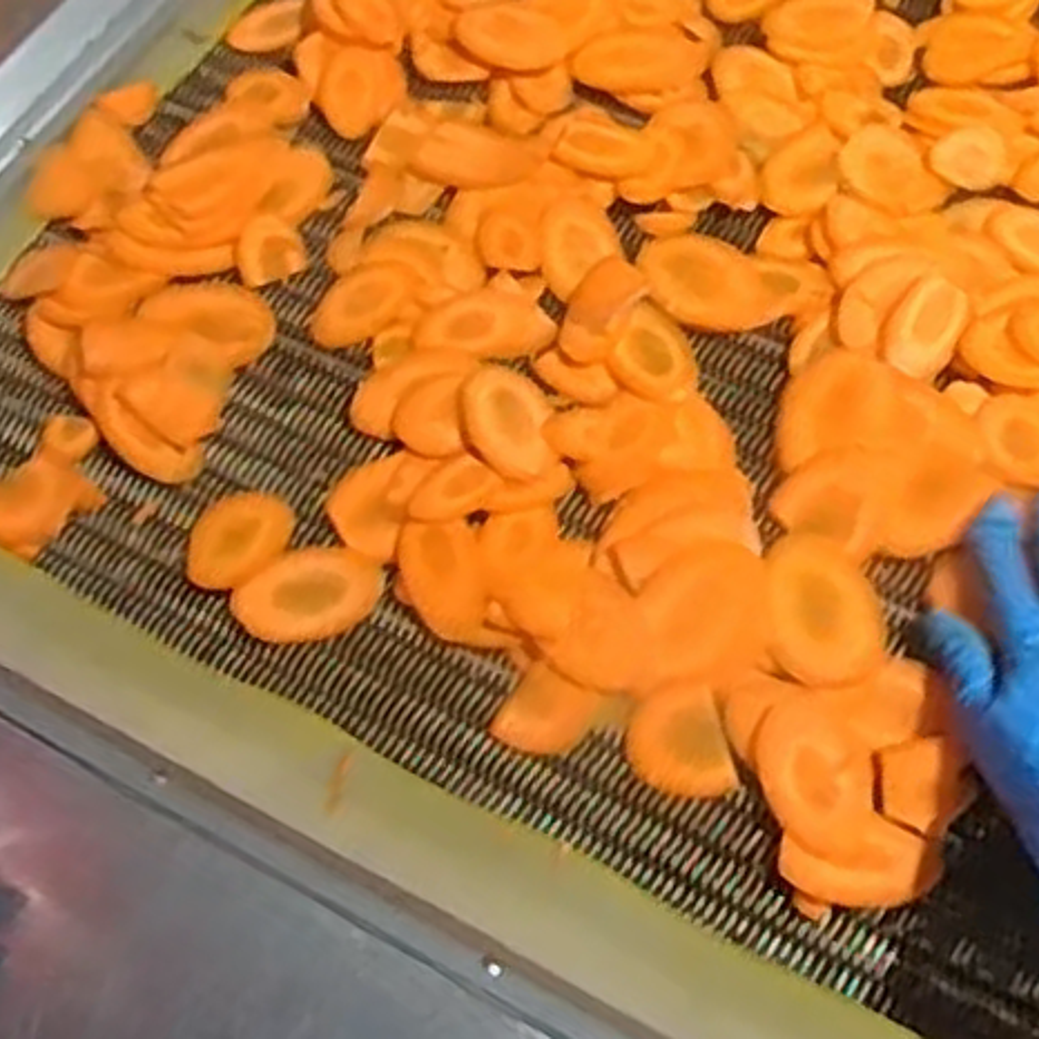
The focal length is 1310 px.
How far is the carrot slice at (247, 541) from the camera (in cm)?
65.0
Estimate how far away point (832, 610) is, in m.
0.607
